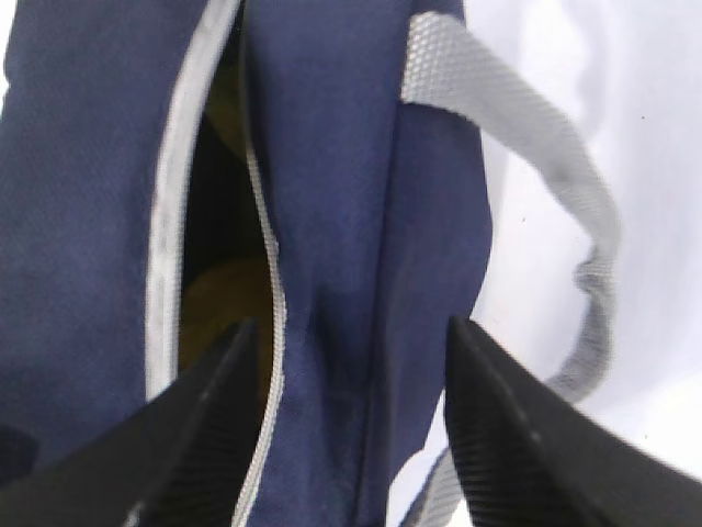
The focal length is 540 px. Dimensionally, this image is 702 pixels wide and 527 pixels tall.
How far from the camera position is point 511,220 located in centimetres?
33.1

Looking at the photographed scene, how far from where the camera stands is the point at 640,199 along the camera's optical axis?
0.316 metres

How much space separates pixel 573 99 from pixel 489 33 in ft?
0.218

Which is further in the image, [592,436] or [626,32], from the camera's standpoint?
[626,32]

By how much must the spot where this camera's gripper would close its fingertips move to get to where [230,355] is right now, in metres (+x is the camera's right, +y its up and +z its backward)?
(-0.021, 0.005, 0.022)

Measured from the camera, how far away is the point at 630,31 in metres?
0.322

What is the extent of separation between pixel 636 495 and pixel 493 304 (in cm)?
27.6

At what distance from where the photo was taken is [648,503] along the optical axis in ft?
0.193

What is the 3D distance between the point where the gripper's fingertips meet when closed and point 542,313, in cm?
23.4

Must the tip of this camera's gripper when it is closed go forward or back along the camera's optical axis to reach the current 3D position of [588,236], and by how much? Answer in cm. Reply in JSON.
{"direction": "forward", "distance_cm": 20.1}

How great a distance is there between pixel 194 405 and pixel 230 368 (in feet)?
0.044

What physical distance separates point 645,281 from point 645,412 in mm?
75

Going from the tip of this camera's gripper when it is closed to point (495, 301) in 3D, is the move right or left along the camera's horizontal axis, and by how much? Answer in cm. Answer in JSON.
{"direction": "right", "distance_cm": 8.8}

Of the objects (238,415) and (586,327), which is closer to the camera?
(238,415)

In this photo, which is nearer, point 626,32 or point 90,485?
point 90,485

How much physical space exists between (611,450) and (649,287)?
10.90 inches

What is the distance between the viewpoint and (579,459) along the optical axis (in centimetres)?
6.9

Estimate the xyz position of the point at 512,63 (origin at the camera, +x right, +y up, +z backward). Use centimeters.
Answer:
(9.9, 11.2, -33.7)

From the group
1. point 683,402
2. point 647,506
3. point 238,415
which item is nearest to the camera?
point 647,506

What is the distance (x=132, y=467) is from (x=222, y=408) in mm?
24

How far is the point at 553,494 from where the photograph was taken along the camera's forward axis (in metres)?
0.064

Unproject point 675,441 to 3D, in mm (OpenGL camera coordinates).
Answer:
(182, -112, -306)

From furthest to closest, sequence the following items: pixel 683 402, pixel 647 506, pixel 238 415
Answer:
pixel 683 402
pixel 238 415
pixel 647 506

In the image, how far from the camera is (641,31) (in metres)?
0.320

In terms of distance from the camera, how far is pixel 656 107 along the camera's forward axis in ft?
1.037

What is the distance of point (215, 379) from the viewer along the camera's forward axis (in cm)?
9.1

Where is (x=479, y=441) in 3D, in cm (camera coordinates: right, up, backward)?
(2.2, -3.5, -9.5)
